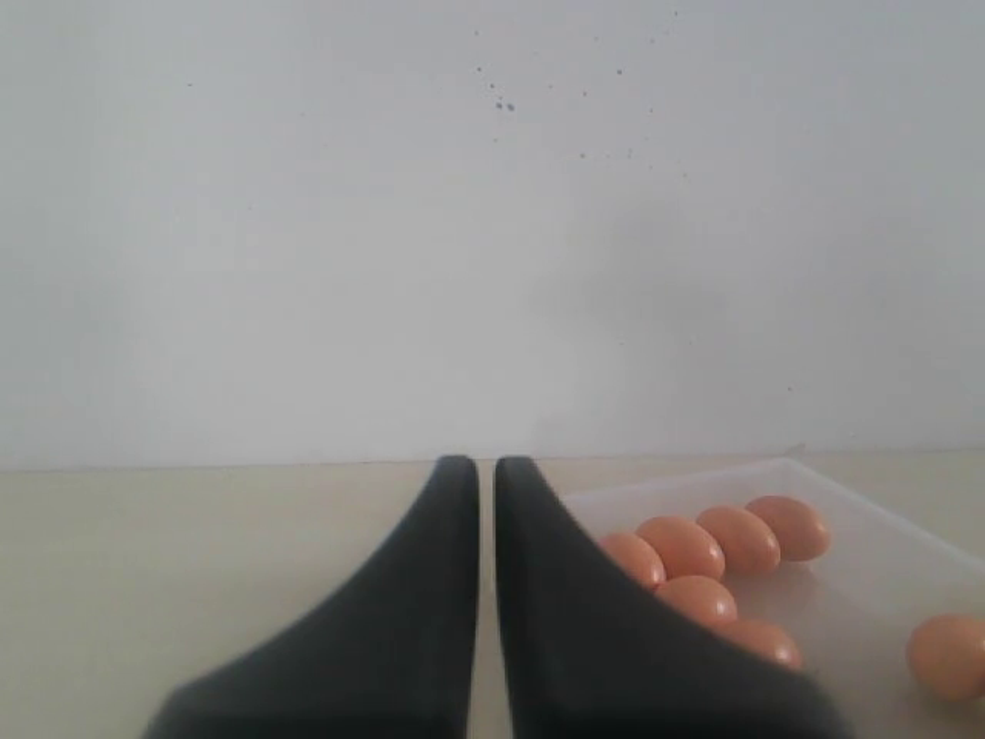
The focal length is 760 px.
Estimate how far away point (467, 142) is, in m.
0.607
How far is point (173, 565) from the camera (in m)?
0.538
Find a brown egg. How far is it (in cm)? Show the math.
Position in the image: (798, 527)
Opposite edges: (776, 535), (813, 508)
Size in the image = √((813 - 776)² + (535 - 508)²) = 46 px
True size ≈ 3.1 cm
Depth = focal length · true size / size in the image = 760 · 3.1 / 46 = 51.2 cm
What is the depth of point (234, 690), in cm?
5.5
